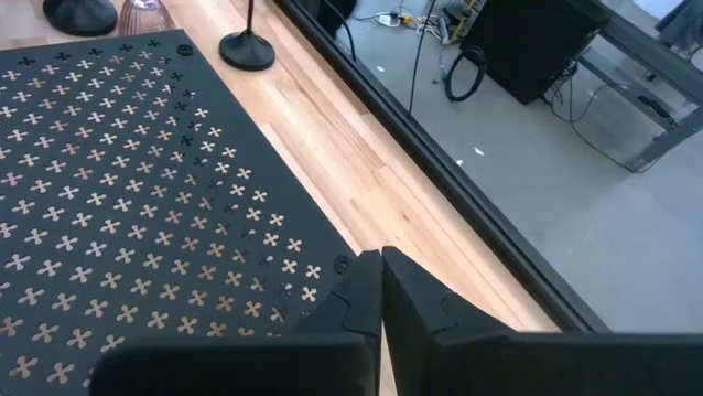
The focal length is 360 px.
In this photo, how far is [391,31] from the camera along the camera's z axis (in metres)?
2.41

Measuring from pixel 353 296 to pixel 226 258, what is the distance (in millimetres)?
250

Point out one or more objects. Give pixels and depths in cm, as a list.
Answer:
- black perforated metal tray (120, 175): 31.2 cm

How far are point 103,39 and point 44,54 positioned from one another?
58 mm

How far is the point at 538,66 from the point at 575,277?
1.28 metres

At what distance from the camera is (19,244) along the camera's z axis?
0.26m

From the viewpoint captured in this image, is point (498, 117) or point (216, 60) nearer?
point (216, 60)

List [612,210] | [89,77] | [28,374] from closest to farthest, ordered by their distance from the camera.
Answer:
[28,374], [89,77], [612,210]

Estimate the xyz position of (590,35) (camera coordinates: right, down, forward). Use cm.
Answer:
(129.9, -88.2, 194.8)

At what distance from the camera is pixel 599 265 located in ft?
5.50

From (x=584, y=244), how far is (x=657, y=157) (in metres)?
1.01

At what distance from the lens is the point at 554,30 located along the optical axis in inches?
79.45

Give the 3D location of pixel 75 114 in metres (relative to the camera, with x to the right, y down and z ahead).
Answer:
(-0.261, -0.079, 0.332)

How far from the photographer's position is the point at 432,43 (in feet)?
7.93

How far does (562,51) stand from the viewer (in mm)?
2040

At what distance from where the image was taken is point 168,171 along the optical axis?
0.33 metres

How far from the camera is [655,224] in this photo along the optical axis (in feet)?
6.46

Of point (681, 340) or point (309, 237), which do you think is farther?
point (309, 237)
